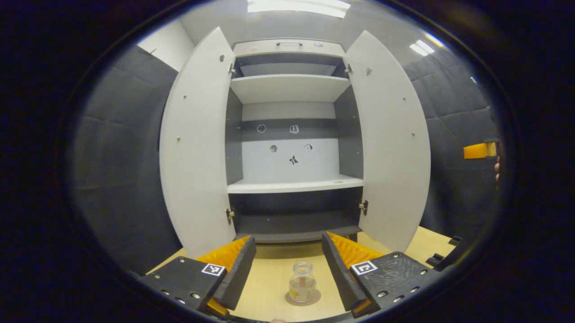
Measured from the camera, the closer of pixel (226, 121) and pixel (396, 194) is pixel (396, 194).
The depth of pixel (259, 159) is 27.7 inches.
The depth of pixel (193, 180) is 10.3 inches.
